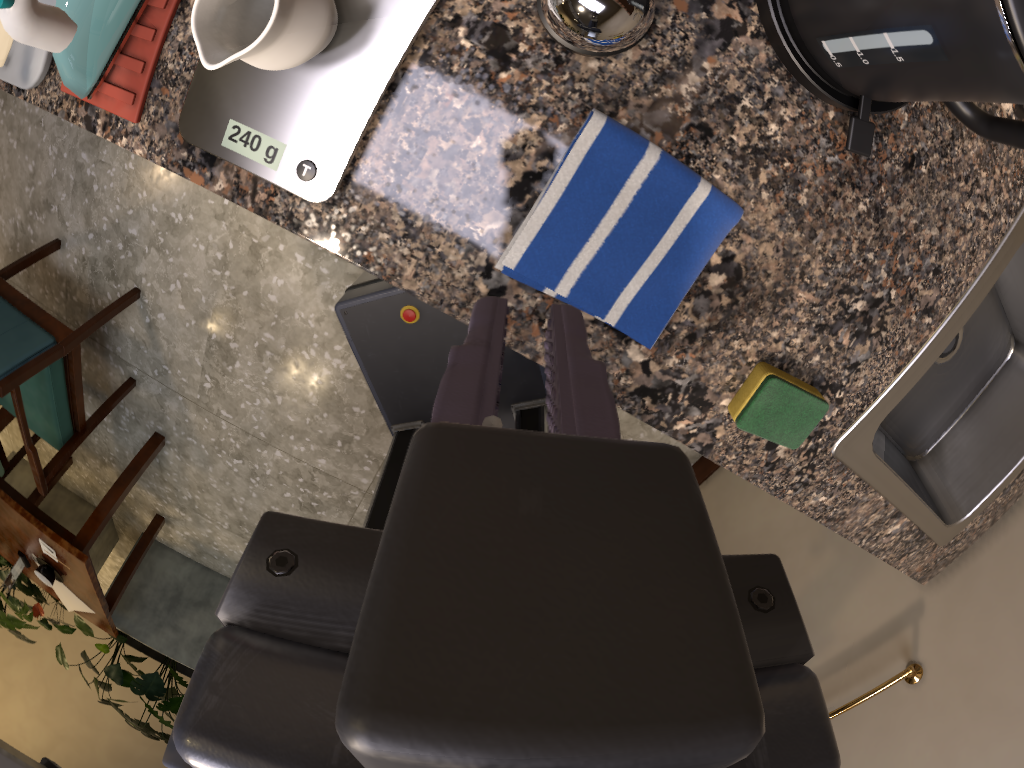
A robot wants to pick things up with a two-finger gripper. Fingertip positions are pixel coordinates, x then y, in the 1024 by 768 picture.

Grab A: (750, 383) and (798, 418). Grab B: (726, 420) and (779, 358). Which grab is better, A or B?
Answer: B

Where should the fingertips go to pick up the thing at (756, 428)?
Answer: [[733, 425], [787, 360]]

